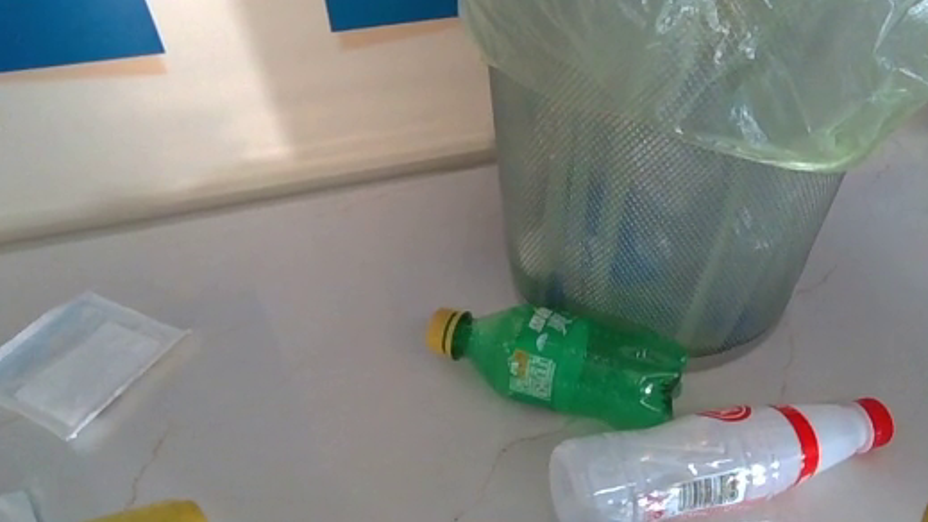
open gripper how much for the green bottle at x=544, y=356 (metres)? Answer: approximately 0.055 metres
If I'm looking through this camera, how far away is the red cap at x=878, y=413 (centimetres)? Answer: approximately 41.2 centimetres
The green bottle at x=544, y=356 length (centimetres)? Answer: approximately 15.9 centimetres
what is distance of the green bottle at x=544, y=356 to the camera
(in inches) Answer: approximately 16.2 inches
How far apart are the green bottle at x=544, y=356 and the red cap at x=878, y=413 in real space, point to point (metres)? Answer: approximately 0.200 metres
